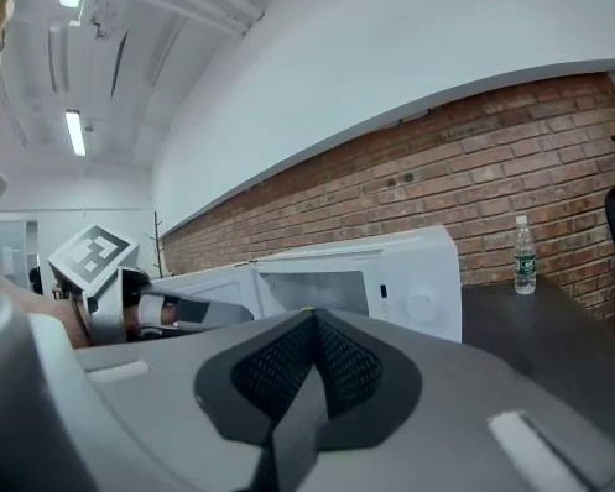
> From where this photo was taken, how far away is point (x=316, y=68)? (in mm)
645 mm
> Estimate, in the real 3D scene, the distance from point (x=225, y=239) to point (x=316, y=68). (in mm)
1404 mm
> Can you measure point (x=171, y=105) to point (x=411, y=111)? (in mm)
3049 mm
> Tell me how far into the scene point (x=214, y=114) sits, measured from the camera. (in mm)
1257 mm
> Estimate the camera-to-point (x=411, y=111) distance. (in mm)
518 mm
